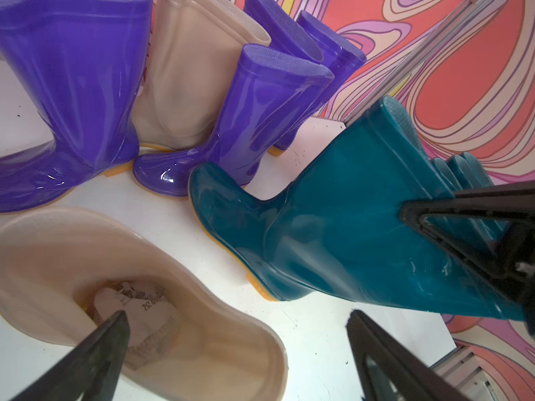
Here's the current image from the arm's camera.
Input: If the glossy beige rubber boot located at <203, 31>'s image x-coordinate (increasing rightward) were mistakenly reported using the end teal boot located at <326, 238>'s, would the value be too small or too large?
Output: Too large.
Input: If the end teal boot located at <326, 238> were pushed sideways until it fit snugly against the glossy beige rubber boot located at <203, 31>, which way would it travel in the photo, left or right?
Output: Left.
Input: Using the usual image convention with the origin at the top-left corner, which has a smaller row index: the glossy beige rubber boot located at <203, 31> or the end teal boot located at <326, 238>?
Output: The glossy beige rubber boot.
